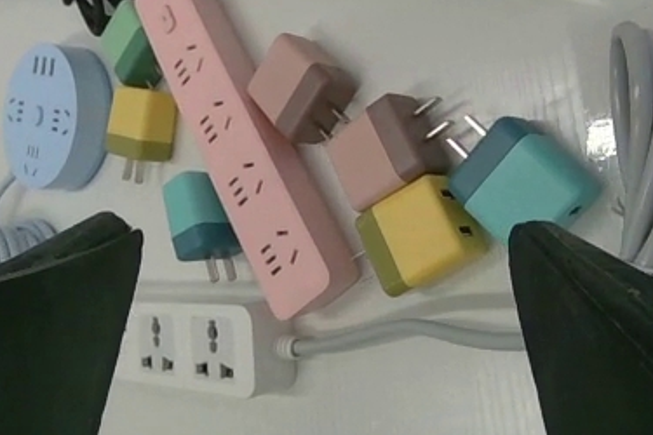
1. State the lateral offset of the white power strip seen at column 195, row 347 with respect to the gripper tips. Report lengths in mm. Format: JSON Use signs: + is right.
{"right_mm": -73}
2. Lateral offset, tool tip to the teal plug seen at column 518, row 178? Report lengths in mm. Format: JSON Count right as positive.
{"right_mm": 74}
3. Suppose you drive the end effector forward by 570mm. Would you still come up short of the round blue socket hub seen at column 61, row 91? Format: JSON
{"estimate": false}
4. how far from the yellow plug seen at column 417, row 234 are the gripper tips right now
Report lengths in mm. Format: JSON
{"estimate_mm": 152}
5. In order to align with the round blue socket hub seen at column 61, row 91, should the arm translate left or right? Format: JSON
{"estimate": "left"}
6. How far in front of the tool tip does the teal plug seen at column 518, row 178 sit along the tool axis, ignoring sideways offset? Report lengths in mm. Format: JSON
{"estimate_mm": 80}
